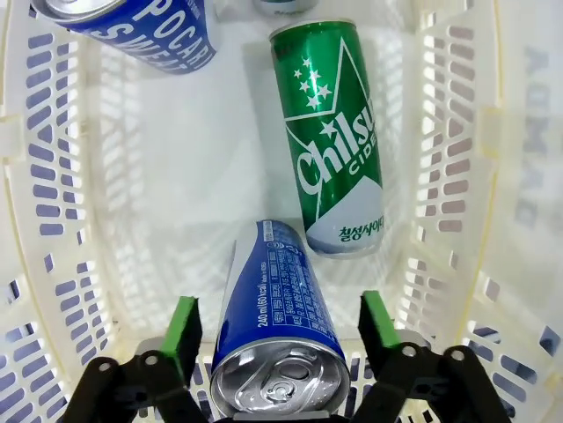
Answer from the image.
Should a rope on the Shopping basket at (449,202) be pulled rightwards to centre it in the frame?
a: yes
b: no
b
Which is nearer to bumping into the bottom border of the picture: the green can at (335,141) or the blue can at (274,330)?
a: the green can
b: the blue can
b
